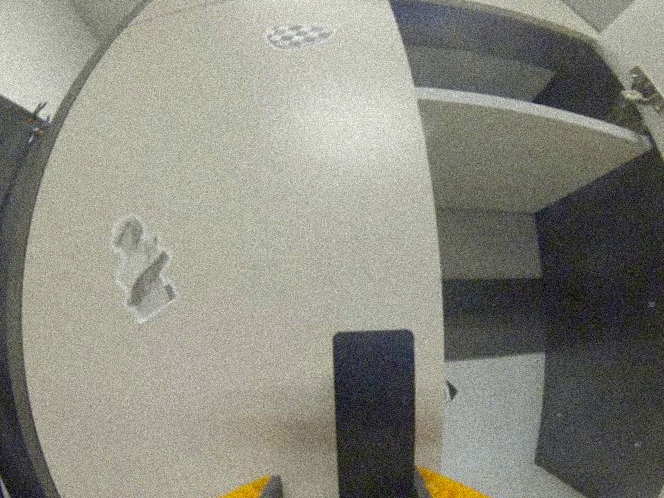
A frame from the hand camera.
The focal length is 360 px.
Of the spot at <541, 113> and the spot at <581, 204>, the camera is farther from the spot at <581, 204>.
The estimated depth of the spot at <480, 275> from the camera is 42.8 centimetres.
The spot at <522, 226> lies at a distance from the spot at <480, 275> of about 11.2 centimetres.
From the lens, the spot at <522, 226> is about 44.6 centimetres away.
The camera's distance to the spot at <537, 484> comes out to 32.4 centimetres.
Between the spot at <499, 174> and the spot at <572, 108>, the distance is 17.0 centimetres.
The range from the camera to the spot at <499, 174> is 33.2 centimetres.
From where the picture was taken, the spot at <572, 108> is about 33.0 centimetres away.
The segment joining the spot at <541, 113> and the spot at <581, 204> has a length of 21.1 centimetres.
